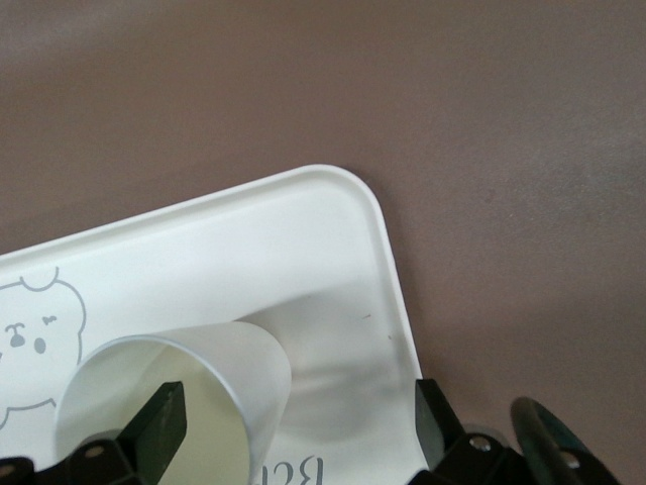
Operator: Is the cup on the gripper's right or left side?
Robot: left
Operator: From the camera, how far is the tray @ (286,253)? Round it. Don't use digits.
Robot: twenty-one centimetres
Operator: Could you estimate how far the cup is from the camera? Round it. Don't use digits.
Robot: fourteen centimetres
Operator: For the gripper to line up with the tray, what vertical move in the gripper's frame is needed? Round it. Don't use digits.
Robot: five centimetres up
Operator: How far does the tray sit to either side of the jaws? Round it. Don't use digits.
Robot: one centimetre to the left
